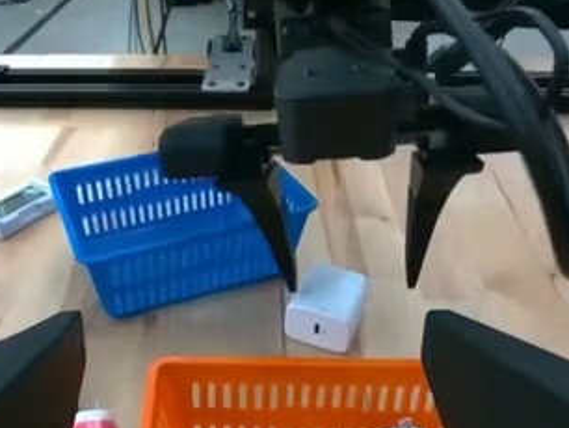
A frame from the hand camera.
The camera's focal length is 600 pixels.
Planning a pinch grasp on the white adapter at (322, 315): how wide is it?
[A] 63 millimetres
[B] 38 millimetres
[B]
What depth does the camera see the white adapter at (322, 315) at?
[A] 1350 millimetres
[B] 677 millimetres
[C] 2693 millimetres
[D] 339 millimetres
[D]
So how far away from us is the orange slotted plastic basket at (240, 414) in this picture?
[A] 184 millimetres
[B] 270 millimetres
[B]
